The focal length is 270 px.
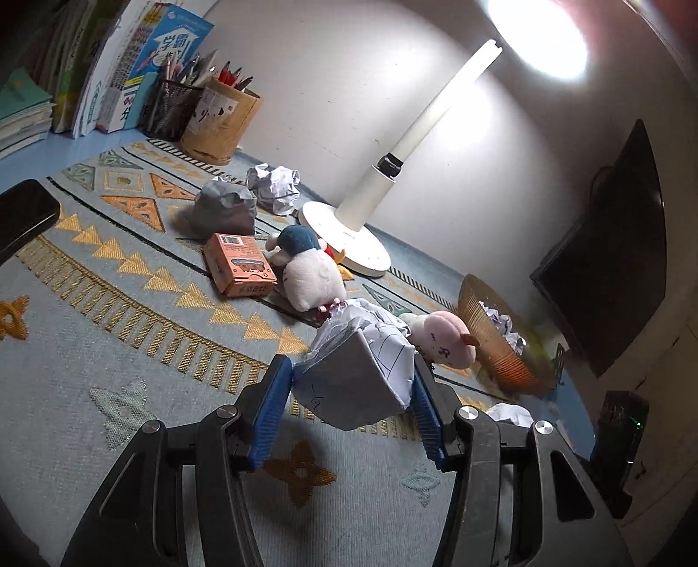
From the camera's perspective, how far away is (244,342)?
17.1 cm

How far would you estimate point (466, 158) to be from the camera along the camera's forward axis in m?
0.415

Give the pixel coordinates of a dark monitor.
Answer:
(611, 279)

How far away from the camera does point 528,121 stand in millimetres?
357

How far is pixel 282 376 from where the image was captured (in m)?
0.100

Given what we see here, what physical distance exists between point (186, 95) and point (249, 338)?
0.387 metres

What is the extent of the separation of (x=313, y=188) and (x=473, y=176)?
301mm

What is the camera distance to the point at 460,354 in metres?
0.188

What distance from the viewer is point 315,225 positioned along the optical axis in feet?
1.113

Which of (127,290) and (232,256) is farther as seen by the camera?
(232,256)

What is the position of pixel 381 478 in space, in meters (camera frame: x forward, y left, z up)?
(0.149, -0.024, -0.127)

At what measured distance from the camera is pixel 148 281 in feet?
0.490

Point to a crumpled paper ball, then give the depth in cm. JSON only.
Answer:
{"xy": [362, 375], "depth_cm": 9.6}

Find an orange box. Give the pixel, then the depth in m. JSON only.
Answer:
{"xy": [240, 266], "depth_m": 0.190}

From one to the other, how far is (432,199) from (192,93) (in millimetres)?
456

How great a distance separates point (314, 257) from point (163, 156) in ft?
0.898

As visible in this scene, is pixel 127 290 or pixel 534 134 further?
pixel 534 134

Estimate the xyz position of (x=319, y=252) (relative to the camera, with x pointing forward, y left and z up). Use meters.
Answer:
(0.229, 0.022, 0.033)

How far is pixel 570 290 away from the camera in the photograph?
46.0 cm

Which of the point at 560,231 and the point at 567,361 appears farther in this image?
the point at 567,361
